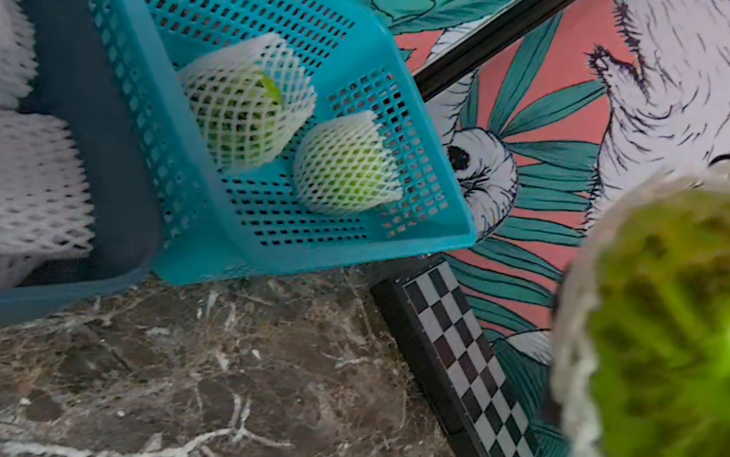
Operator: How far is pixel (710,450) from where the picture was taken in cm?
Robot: 9.8 centimetres
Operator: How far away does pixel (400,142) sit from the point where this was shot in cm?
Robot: 66.0 centimetres
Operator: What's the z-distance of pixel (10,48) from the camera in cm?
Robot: 36.5 centimetres
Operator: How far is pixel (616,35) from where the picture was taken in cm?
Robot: 73.3 centimetres
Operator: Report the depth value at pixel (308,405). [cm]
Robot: 47.5 centimetres
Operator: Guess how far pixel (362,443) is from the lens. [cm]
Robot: 49.7 centimetres
